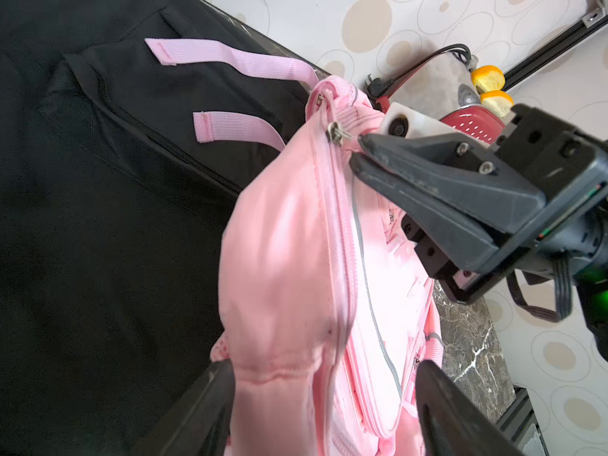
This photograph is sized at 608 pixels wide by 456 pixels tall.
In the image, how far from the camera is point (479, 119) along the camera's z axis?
477mm

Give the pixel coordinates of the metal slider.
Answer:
(334, 132)

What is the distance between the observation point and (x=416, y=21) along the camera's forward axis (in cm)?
51.2

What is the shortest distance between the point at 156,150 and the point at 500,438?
25.6 cm

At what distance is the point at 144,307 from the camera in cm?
18.6

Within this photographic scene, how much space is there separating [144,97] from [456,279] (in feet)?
0.932

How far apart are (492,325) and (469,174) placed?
2.295ft

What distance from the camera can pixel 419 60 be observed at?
59.8 centimetres

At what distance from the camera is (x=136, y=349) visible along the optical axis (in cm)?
17.2

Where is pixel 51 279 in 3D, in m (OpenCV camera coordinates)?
(-0.148, 0.029, 0.163)

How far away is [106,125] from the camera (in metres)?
0.210

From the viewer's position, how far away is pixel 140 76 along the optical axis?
24.2 centimetres

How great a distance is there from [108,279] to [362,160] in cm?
18.0

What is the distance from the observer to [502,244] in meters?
0.105

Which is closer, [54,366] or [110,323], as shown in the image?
[54,366]

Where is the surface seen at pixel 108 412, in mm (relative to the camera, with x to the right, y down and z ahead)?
(-108, 97, 152)

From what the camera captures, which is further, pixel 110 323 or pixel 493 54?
pixel 493 54
